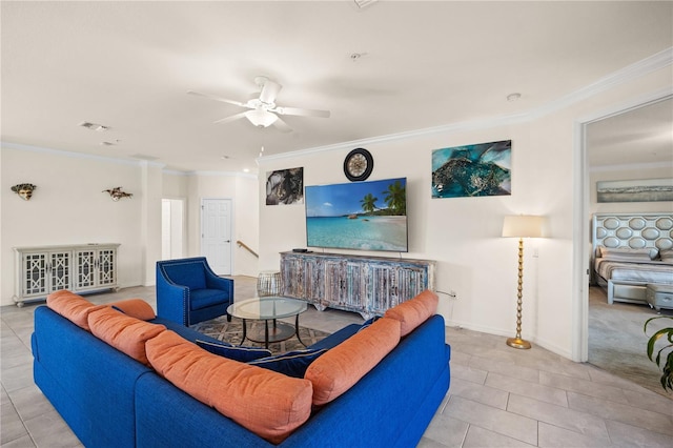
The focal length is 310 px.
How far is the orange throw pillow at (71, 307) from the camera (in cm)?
200.0
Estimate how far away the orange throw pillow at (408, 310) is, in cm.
194.8
